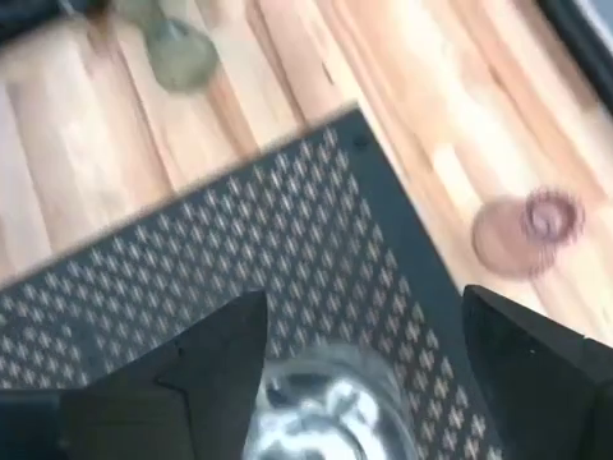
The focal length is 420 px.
[request] Tell me the distance from the viewpoint to pixel (542, 377). Use centimetres. Answer in a sentence.
[reply] In camera coordinates, pixel (542, 377) has a depth of 6.9 cm.
[request] is pixel (104, 293) behind pixel (86, 104) depth-wise
Yes or no?
[reply] no
[request] Out of pixel (466, 389) and pixel (323, 175), which is closer in? Answer in a sentence.
[reply] Depth-wise, of pixel (466, 389) and pixel (323, 175), the nearer is pixel (466, 389).
